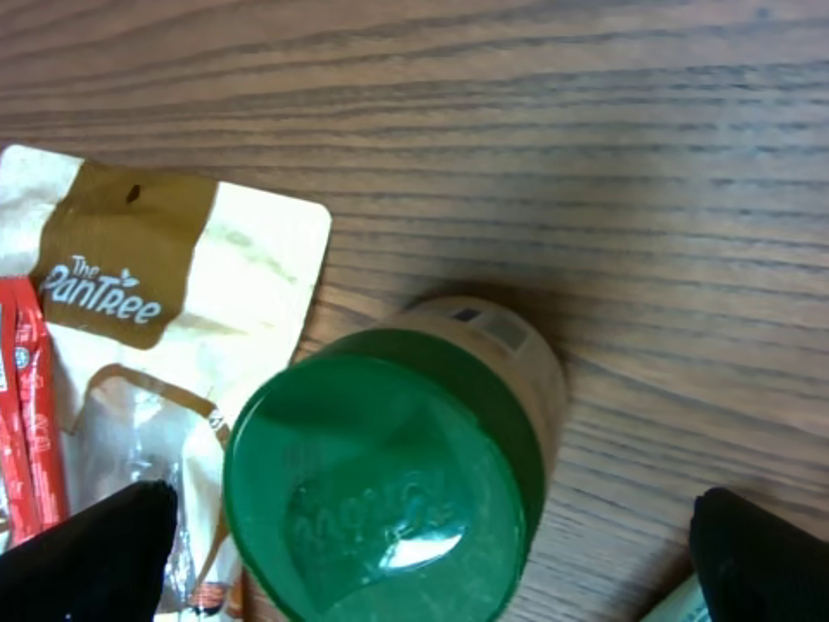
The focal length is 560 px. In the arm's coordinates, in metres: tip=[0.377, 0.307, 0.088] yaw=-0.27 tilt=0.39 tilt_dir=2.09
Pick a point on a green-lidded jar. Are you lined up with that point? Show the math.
Green-lidded jar: at (380, 476)
Spot straight below the gripper: (443, 498)
Error right in the picture ≈ -0.012 m
Error up in the picture ≈ 0.003 m
Picture right, in the arm's axes = (cos(yaw), sin(yaw)) = (cos(-0.27), sin(-0.27)) = (0.964, -0.267)
Picture up, in the arm's axes = (-sin(yaw), cos(yaw)) = (0.267, 0.964)
Move = error right * picture right + error up * picture up = -0.012 * (0.964, -0.267) + 0.003 * (0.267, 0.964) = (-0.011, 0.006) m
Goal = tip + move = (0.377, 0.307) + (-0.011, 0.006) = (0.366, 0.313) m
Distance to move = sqrt((-0.011)^2 + 0.006^2) = 0.013 m
Lined up (within 0.02 m)? 0.013 < 0.02, so yes
